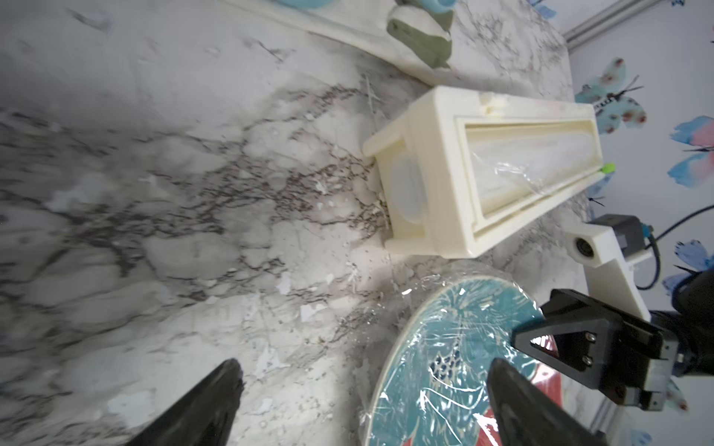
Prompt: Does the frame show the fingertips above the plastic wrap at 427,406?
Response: yes

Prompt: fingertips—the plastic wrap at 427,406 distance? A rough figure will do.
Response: 5 inches

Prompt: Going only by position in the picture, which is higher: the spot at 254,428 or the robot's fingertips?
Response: the robot's fingertips

